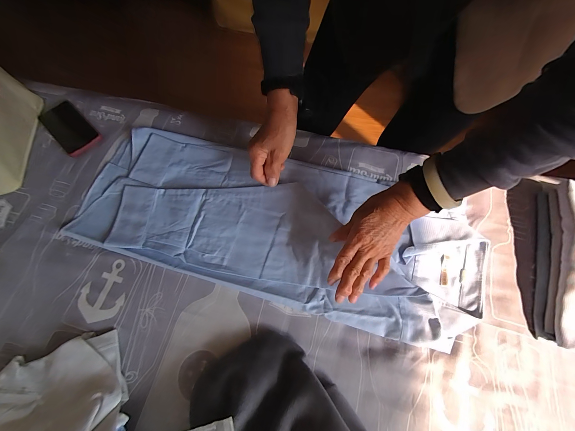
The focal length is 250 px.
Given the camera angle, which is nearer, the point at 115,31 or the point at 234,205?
the point at 234,205

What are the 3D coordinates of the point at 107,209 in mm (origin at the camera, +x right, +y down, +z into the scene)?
(-359, -12, 495)

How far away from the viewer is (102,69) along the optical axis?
1221 millimetres

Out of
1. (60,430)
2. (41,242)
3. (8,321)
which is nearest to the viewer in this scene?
(60,430)

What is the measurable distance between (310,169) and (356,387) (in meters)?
0.39

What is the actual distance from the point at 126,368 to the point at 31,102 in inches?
25.55

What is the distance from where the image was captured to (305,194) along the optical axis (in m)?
0.48

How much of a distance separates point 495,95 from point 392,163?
0.620 feet

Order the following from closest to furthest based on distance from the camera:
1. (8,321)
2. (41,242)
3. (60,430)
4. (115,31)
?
(60,430), (8,321), (41,242), (115,31)

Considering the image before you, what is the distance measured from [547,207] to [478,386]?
347 millimetres

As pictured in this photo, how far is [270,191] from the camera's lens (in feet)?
1.62

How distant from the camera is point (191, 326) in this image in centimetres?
42.1

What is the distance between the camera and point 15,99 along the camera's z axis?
21.24 inches

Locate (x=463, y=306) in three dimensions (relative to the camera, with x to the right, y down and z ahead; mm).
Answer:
(299, 154, 420)

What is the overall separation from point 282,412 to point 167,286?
0.895 ft

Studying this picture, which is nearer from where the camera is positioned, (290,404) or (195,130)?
(290,404)

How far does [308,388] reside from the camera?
34.3cm

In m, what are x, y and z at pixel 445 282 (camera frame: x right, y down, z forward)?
(0.278, 0.117, 0.435)

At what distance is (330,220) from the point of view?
0.46 meters

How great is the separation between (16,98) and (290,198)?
64.7 centimetres

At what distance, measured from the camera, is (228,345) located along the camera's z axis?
409mm

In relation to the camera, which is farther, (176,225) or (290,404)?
(176,225)

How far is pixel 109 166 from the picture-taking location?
0.53m
